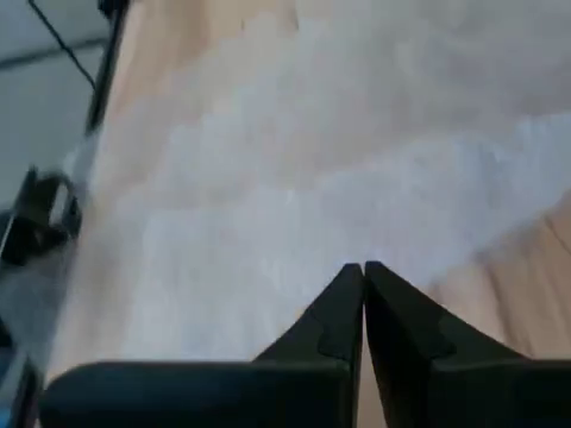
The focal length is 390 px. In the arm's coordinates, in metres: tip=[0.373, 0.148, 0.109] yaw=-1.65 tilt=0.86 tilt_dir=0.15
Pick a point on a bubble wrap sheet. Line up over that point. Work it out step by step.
Bubble wrap sheet: pixel (426, 117)
Going straight down, the gripper lands at: (406, 347)
Offset right in the image ≈ 0.028 m
Offset up in the image ≈ 0.163 m
Image right, in the arm's axes = (cos(yaw), sin(yaw)) = (cos(-1.65), sin(-1.65)) = (-0.079, -0.997)
Image up, in the arm's axes = (-sin(yaw), cos(yaw)) = (0.997, -0.079)
Move = offset right · image right + offset up · image up = 0.028 · (-0.079, -0.997) + 0.163 · (0.997, -0.079) = (0.160, -0.041) m
Target = tip + move = (0.373, 0.148) + (0.160, -0.041) = (0.533, 0.107) m
Distance to move = √(0.160² + (-0.041)²) = 0.165 m
Already lined up (within 0.02 m)? 0.165 ≥ 0.02, so no
